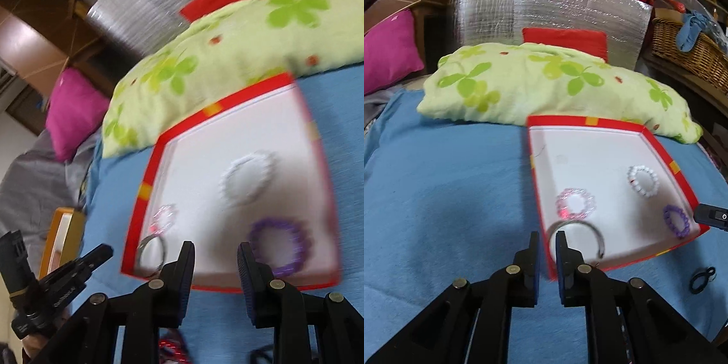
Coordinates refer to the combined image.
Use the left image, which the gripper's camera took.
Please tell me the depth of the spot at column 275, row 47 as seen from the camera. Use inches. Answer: about 7.8 in
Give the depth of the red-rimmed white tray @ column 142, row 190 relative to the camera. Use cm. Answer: about 32.9 cm
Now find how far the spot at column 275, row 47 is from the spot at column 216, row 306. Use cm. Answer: about 32.1 cm
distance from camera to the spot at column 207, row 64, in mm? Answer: about 264 mm
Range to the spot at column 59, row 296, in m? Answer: about 0.148 m
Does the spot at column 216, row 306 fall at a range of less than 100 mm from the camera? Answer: no
